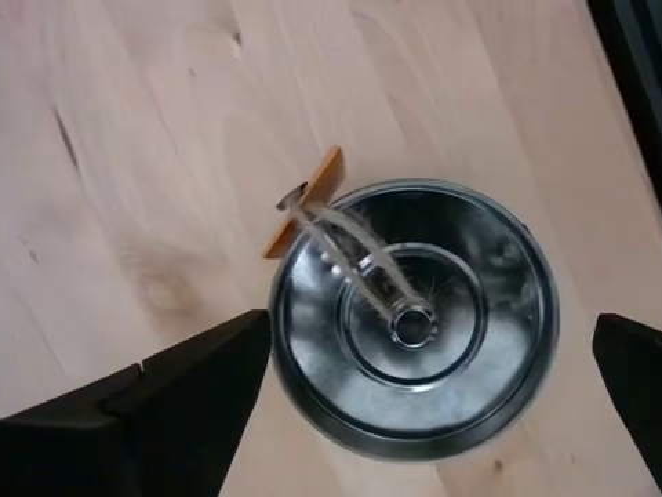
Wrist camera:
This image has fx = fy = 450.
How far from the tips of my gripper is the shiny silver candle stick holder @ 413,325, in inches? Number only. 0.2
